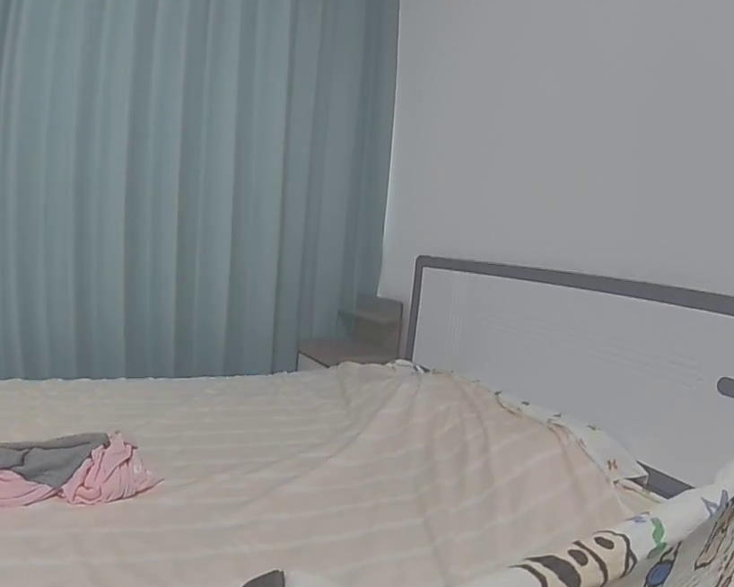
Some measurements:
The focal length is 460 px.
**what is distance of point (21, 254) to the camera
In feet, please. Roughly is fine. Answer in a sentence.**
In this image, the depth of point (21, 254) is roughly 4 feet.

**How far from the camera would you say point (380, 8) is? In feet, please. Roughly is fine. Answer in a sentence.**
Point (380, 8) has a depth from the camera of 7 feet.

**how far away is point (473, 15) from the camera in this shot
In feet, please. Roughly is fine. Answer in a sentence.**
The estimated depth of point (473, 15) from the camera is 5 feet.

**How far from the camera would you say point (497, 187) is? In feet, please. Roughly is fine. Answer in a sentence.**
The camera sees point (497, 187) at a depth of 5 feet.

**need distance point (497, 187) to point (21, 254)
In feet, please. Roughly is fine. Answer in a sentence.**
The real-world distance between point (497, 187) and point (21, 254) is approximately 5 feet.

**Estimate how far point (473, 15) lies from point (296, 33) in the physical scene. In feet, please. Roughly is fine. Answer in a sentence.**
Measured point to point, point (296, 33) and point (473, 15) are 2 feet apart.

